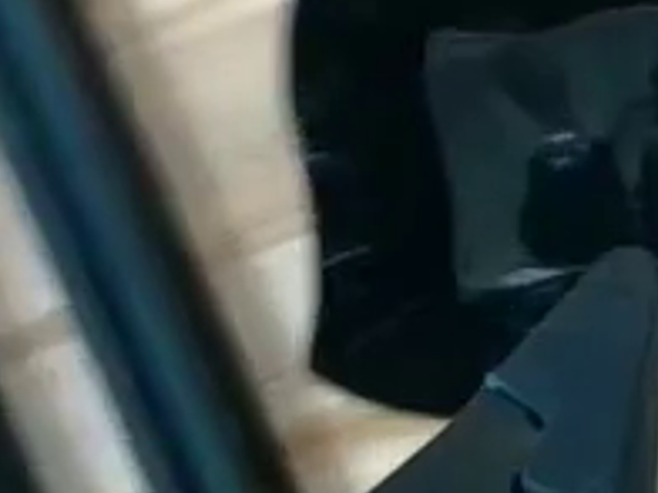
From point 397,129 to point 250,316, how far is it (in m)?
0.054

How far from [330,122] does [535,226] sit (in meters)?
0.045

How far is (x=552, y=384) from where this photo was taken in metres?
0.077

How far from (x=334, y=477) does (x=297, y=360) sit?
2.6 cm

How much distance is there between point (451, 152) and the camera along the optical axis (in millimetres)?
220

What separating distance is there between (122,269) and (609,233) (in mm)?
96

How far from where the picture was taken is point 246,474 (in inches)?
9.26

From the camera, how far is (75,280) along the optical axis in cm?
23.6

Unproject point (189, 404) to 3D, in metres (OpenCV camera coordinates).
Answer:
(-0.025, 0.030, 0.234)

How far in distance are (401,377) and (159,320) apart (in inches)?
1.91

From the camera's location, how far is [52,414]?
0.261 m

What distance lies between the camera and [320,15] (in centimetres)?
22.1

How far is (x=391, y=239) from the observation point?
222 millimetres

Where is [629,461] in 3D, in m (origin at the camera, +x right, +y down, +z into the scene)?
(0.019, 0.013, 0.067)

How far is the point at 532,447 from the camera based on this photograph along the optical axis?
68 millimetres

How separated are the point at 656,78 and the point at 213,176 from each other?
97 millimetres

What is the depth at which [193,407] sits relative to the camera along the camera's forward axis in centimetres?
23.4

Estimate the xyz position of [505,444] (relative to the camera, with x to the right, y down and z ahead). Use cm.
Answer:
(1.1, 1.2, 6.9)
